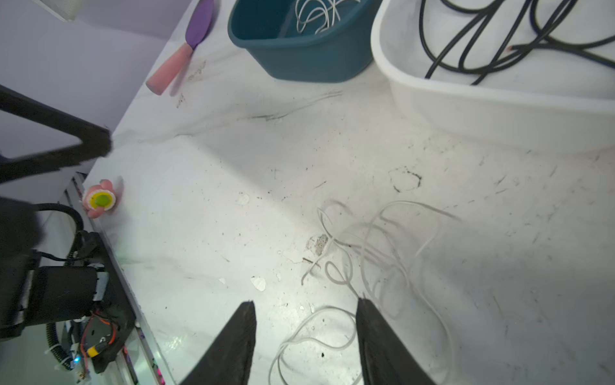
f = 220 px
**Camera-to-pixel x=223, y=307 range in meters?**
The camera is 0.215 m from pixel x=223, y=307.

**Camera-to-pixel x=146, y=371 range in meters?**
0.236 m or so.

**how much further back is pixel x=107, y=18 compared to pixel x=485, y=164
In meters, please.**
0.250 m farther.

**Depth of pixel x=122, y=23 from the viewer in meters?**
I'd estimate 0.423 m.

